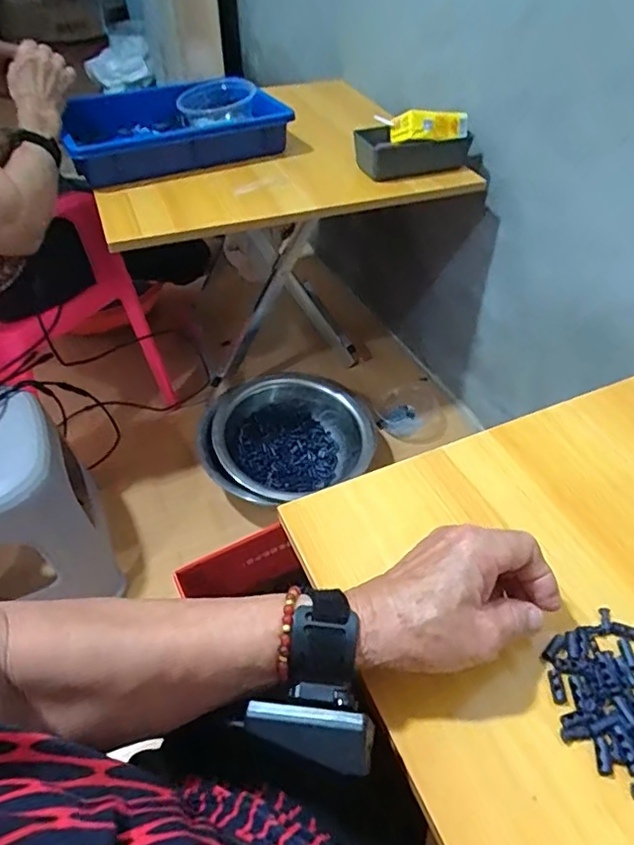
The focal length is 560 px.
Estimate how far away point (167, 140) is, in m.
0.897
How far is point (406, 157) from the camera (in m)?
0.894
